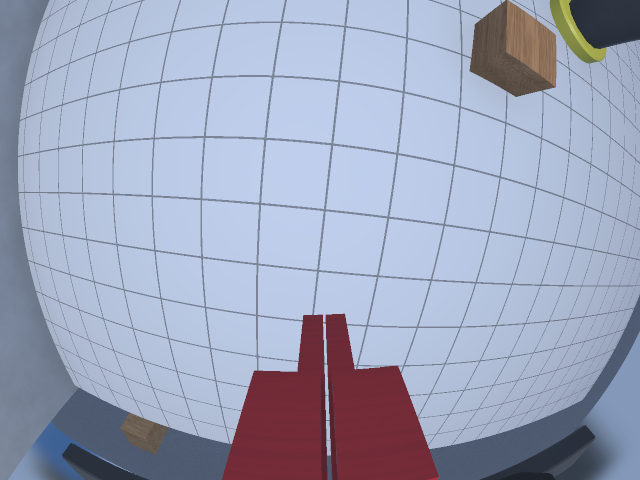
> Any idea how far the point at (62, 335) is from the cube at (514, 51)? I need it in mm. Number only.
573
> What is the depth value of the cube at (514, 51)? I need it in mm. Number only.
107
> How far does the camera sit from the point at (575, 252)? I need it in mm. Number only.
198
> how far apart the point at (535, 133) and the point at (575, 252)
I need it in mm. Number only.
147
> Distance from the point at (60, 240) to the point at (77, 100)? I need it in mm. Number only.
152
